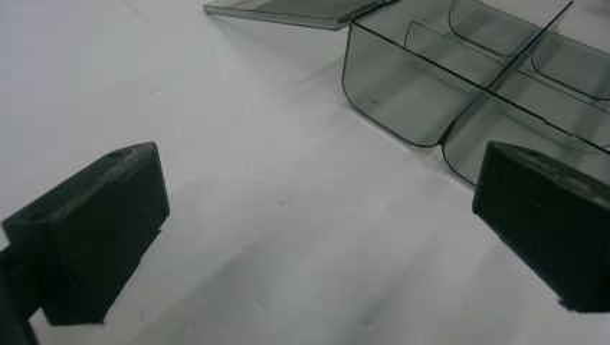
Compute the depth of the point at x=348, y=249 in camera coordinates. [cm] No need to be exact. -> ~12 centimetres
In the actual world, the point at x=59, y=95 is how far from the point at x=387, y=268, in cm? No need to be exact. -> ~18 centimetres
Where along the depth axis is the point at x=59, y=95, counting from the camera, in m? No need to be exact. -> ~0.16 metres
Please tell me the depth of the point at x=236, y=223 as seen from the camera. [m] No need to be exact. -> ~0.13 metres
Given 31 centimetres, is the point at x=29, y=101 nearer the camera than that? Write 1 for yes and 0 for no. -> 1
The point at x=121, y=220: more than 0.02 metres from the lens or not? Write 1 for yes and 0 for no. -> 1
